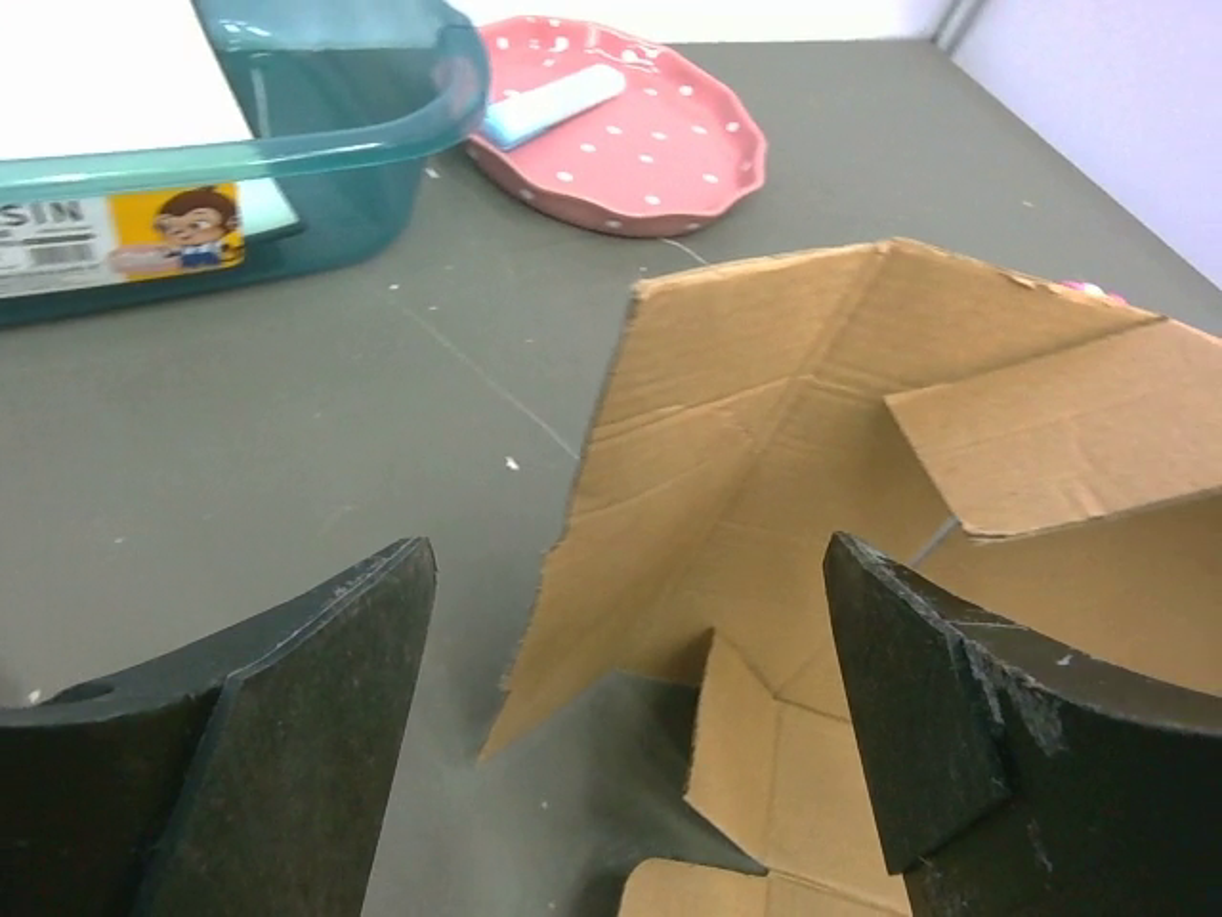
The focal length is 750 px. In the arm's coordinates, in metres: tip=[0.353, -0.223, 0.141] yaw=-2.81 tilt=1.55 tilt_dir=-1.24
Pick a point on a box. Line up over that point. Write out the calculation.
Box: at (881, 392)
Going straight down, the gripper lands at: (529, 749)
Gap right in the picture ≈ 0.051 m
Gap up in the picture ≈ 0.034 m
Picture right, in the arm's axes = (cos(yaw), sin(yaw)) = (cos(-2.81), sin(-2.81)) = (-0.946, -0.326)
Picture up, in the arm's axes = (-sin(yaw), cos(yaw)) = (0.326, -0.946)
Move = gap right × picture right + gap up × picture up = 0.051 × (-0.946, -0.326) + 0.034 × (0.326, -0.946) = (-0.037, -0.049) m
Goal = tip + move = (0.353, -0.223) + (-0.037, -0.049) = (0.316, -0.272) m
Length of the move = √((-0.037)² + (-0.049)²) = 0.061 m
Lined up before moving (within 0.02 m)? 0.061 ≥ 0.02, so no
